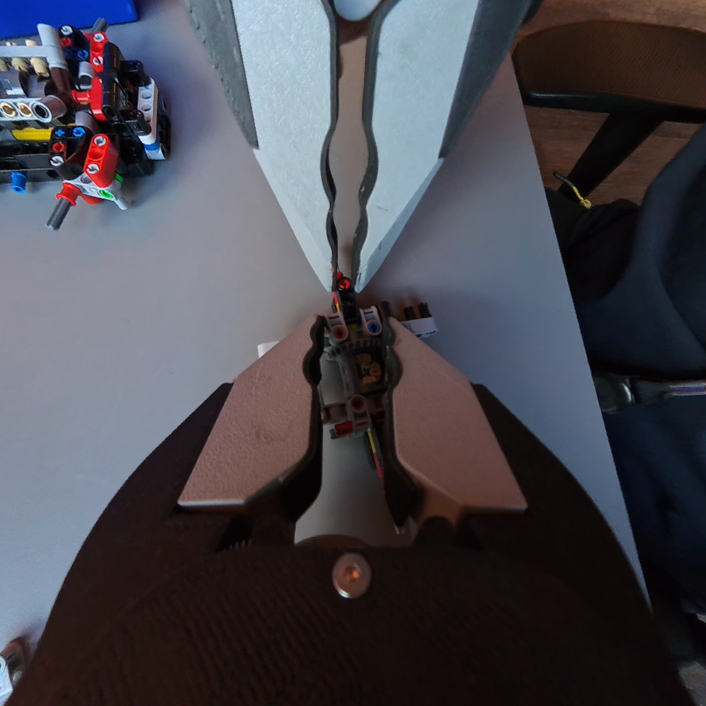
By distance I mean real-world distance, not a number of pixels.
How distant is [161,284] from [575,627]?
188 mm

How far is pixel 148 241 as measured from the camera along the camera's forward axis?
0.167m

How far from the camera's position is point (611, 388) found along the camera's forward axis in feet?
0.676

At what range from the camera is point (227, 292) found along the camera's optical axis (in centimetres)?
16.6

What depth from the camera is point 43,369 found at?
146 millimetres

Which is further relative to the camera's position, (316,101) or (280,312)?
(280,312)

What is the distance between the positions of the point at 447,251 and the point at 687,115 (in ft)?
1.076

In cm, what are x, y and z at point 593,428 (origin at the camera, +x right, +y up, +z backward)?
(12.8, -4.0, -17.2)

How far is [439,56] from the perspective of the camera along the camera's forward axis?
0.291 ft

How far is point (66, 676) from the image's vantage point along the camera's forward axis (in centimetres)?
4.4

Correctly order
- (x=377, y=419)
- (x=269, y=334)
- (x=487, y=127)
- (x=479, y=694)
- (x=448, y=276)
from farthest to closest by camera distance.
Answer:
(x=487, y=127) > (x=448, y=276) > (x=269, y=334) > (x=377, y=419) > (x=479, y=694)

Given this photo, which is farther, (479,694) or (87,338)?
(87,338)

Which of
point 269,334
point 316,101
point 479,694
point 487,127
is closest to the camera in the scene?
point 479,694

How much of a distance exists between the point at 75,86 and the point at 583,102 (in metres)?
0.378

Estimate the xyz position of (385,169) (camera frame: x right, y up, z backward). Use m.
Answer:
(0.011, 0.062, -0.108)

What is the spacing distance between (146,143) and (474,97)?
16.1cm

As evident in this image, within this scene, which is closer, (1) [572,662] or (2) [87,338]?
(1) [572,662]

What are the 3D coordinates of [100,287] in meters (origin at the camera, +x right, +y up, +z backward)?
(-0.124, 0.032, -0.159)

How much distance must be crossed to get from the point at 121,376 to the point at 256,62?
13.6cm

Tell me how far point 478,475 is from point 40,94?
23.7cm

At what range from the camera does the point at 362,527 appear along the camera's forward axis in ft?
0.479

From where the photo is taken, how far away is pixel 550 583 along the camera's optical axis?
5.2 cm

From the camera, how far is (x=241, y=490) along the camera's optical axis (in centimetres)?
6.6
